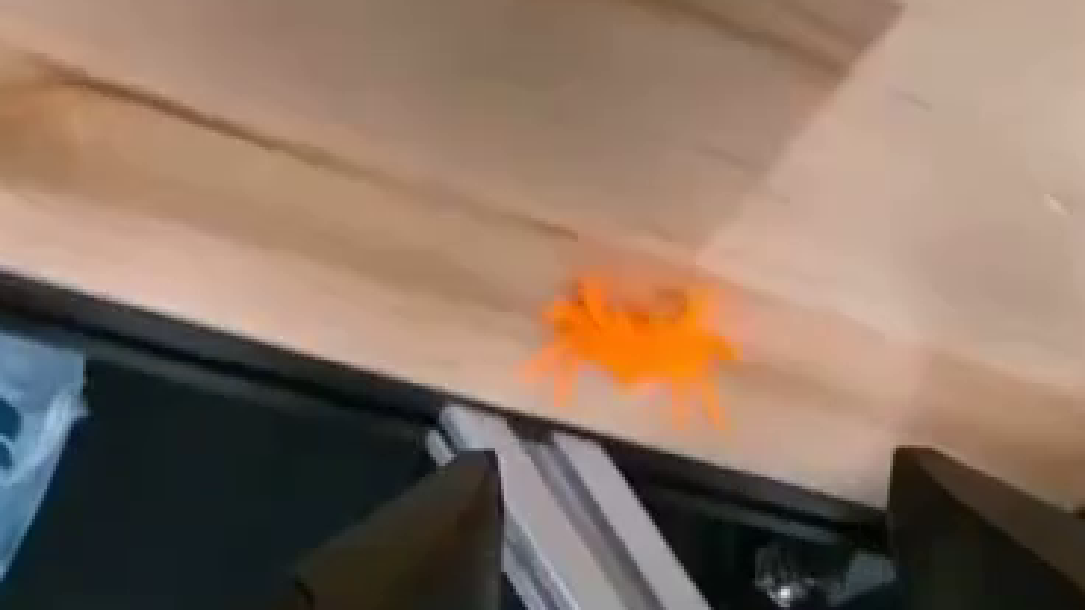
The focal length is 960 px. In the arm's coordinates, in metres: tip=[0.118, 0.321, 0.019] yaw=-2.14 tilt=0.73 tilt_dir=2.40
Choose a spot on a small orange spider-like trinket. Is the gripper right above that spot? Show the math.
Small orange spider-like trinket: at (650, 340)
Where the gripper would land: (731, 313)
Error right in the picture ≈ -0.010 m
Error up in the picture ≈ -0.009 m
Picture right, in the arm's axes = (cos(yaw), sin(yaw)) = (cos(-2.14), sin(-2.14)) = (-0.539, -0.842)
Picture up, in the arm's axes = (-sin(yaw), cos(yaw)) = (0.842, -0.539)
Move = error right · picture right + error up · picture up = -0.010 · (-0.539, -0.842) + (-0.009) · (0.842, -0.539) = (-0.002, 0.013) m
New position = tip + move = (0.118, 0.321) + (-0.002, 0.013) = (0.116, 0.334) m
Length of the move = √((-0.002)² + 0.013²) = 0.013 m
Lined up (within 0.02 m)? 0.013 < 0.02, so yes
